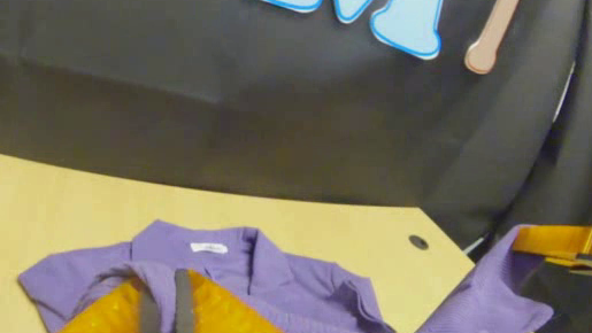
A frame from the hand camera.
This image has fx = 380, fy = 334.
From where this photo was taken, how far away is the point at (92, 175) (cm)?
56.2 centimeters
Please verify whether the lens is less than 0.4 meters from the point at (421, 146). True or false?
false
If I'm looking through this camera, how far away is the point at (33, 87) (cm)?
44.6 centimeters
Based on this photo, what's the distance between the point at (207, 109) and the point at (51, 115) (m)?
0.263 meters
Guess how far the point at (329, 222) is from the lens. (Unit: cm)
78.1 centimeters
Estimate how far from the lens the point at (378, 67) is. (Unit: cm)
66.4 centimeters
